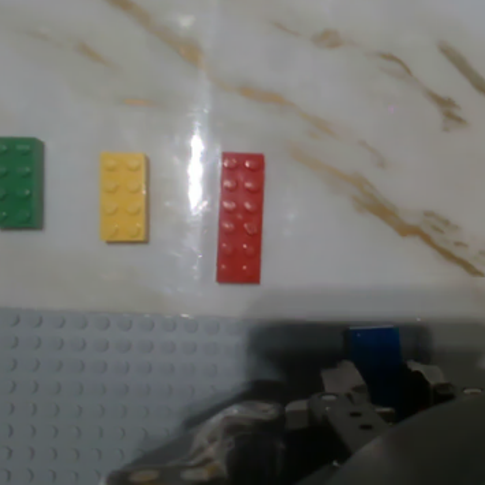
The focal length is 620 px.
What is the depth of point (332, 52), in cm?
23.8
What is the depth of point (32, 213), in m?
0.221
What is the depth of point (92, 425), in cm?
22.6
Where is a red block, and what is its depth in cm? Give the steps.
Location: (242, 179)
Edge pixels: (238, 283), (243, 153)
Size in the image = sqrt((243 - 238)^2 + (283 - 153)^2) = 130 px
True size: about 4.8 cm
Depth = focal length * true size / size in the image = 620 * 4.8 / 130 = 22.9 cm
